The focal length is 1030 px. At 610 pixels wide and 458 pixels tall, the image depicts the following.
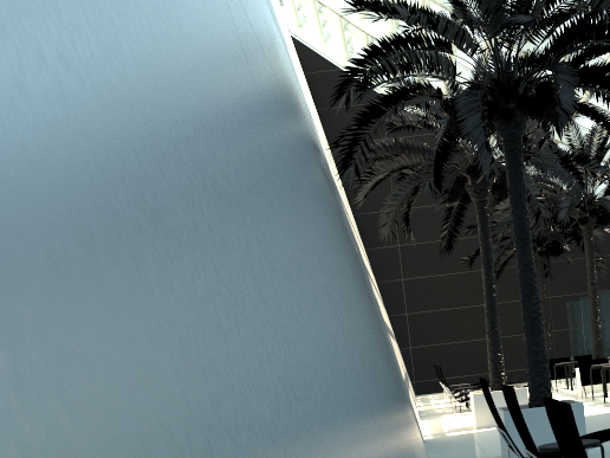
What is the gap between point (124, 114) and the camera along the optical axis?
1.19 metres

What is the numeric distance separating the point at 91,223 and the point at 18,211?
0.55 ft

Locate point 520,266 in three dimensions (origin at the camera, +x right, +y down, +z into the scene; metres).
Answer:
(2.73, 0.44, 13.20)

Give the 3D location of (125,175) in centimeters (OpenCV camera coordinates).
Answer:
(-17, -5, 107)

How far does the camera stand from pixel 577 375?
2613 centimetres

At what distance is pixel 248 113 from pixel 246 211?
3.65 ft

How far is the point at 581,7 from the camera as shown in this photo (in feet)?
40.4

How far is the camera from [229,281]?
4.88 ft

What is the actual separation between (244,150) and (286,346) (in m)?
0.74

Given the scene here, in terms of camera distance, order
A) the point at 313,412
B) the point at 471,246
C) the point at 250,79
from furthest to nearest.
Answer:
the point at 471,246 > the point at 250,79 > the point at 313,412

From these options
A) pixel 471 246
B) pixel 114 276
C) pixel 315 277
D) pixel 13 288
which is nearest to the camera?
pixel 13 288

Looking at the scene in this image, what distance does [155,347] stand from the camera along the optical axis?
0.90 metres

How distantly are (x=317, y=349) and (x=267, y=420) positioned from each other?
1165 mm

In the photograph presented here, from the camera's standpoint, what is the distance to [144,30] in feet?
5.27

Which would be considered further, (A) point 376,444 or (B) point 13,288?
(A) point 376,444

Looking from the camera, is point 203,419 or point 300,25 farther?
point 300,25

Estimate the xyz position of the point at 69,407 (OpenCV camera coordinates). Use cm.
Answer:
(-14, 11, 63)

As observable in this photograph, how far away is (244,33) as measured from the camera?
4602mm

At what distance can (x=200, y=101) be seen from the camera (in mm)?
1982

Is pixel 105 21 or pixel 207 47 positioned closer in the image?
pixel 105 21

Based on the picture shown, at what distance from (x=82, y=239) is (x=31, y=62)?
0.16 m

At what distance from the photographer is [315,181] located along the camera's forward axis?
7.14 metres

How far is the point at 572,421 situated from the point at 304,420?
3226 mm
